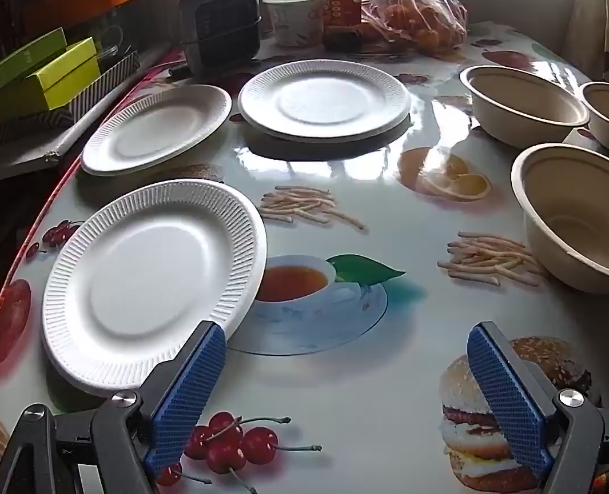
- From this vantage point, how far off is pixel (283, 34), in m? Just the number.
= 0.497
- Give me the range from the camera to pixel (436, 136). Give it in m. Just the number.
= 0.296
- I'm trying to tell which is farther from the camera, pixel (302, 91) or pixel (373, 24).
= pixel (373, 24)
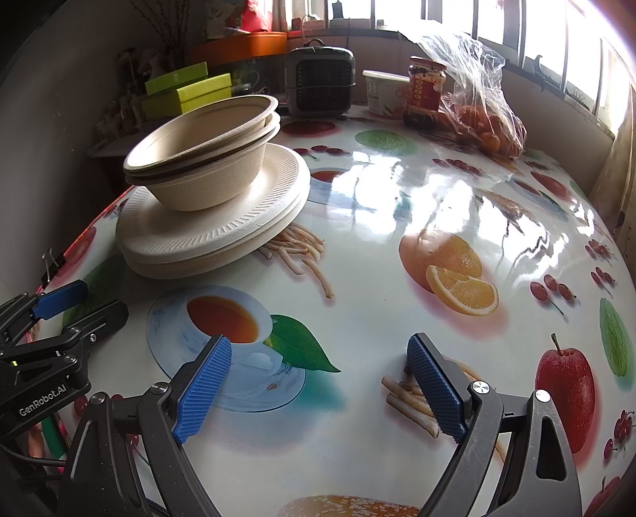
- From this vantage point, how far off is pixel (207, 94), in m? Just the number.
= 0.412
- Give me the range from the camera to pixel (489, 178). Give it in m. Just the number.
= 0.246
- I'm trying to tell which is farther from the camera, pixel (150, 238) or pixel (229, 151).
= pixel (150, 238)
